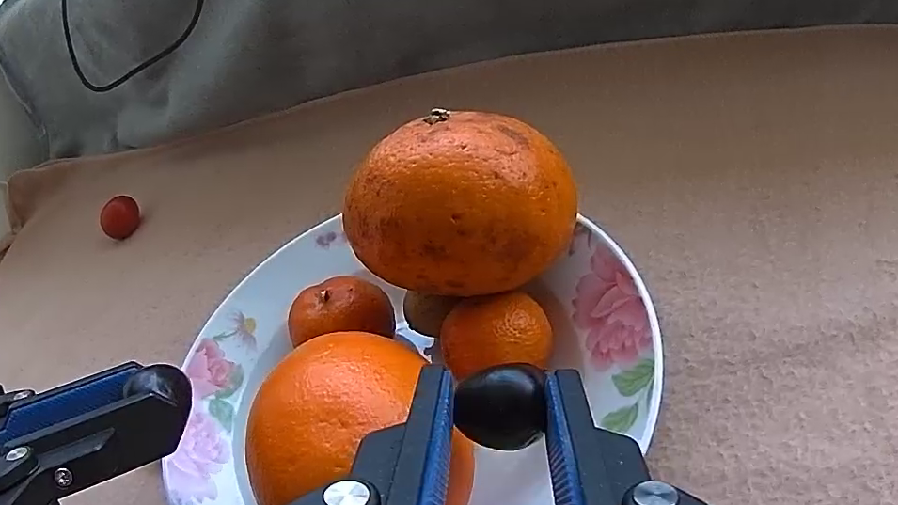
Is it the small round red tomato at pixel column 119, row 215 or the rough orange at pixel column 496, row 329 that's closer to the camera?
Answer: the rough orange
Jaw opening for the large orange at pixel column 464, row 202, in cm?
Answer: 7.0 centimetres
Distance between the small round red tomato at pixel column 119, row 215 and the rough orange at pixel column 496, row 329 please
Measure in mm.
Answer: 327 millimetres
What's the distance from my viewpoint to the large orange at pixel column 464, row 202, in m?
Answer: 0.158 metres
